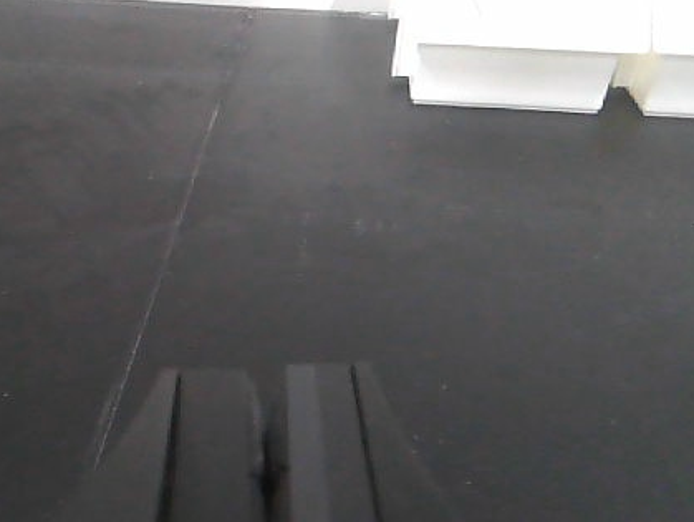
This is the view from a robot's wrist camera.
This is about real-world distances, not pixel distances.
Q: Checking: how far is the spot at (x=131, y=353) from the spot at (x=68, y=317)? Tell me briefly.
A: ~4.0 cm
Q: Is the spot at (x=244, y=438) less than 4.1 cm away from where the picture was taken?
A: No.
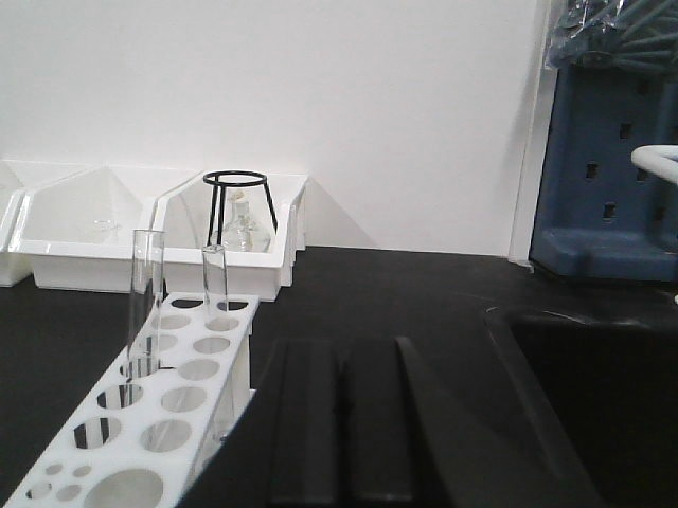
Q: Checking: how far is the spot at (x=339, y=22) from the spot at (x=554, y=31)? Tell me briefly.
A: ~27.8 cm
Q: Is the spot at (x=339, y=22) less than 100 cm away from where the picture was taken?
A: Yes.
